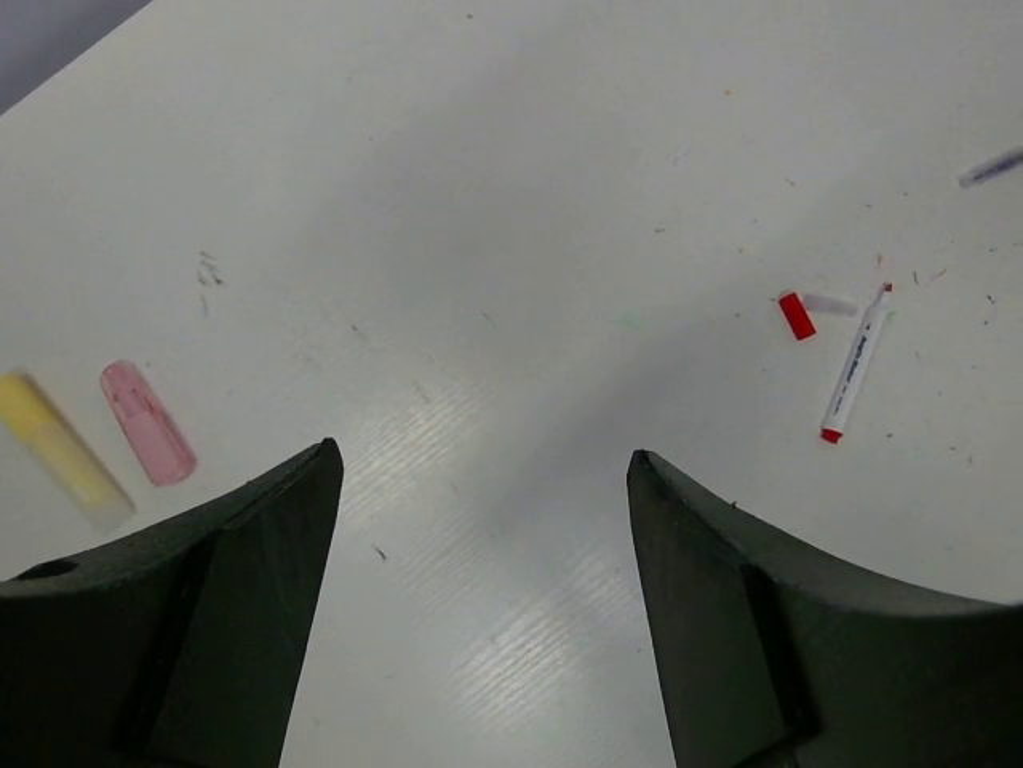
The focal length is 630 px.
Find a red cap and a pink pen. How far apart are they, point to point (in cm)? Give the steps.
Red cap: at (790, 303), depth: about 40.8 cm
Pink pen: at (162, 448), depth: about 40.0 cm
Offset in the image plane: about 41.8 cm
Depth offset = 40.8 - 40.0 = 0.8 cm
Distance = sqrt(offset in the image plane^2 + depth offset^2) = sqrt(41.8^2 + 0.8^2) = 41.8 cm
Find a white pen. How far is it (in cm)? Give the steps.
Pixel: (833, 428)
Edges: (827, 441), (887, 284)
Apparent size = sqrt((887 - 827)^2 + (441 - 284)^2) = 168 px
Physical size: about 11.3 cm
Depth = focal length * physical size / apparent size = 630 * 11.3 / 168 = 42.4 cm
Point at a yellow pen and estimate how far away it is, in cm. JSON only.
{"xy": [29, 415], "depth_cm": 39.0}
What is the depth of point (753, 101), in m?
0.420
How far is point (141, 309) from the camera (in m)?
0.408
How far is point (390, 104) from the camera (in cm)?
41.9
